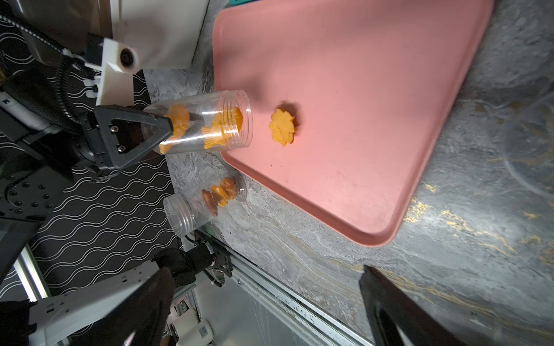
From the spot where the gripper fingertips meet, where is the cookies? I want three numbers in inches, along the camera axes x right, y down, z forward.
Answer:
(0.7, -3.9, 5.7)
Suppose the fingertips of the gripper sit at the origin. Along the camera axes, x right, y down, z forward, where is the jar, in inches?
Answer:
(-2.9, -3.9, 4.8)
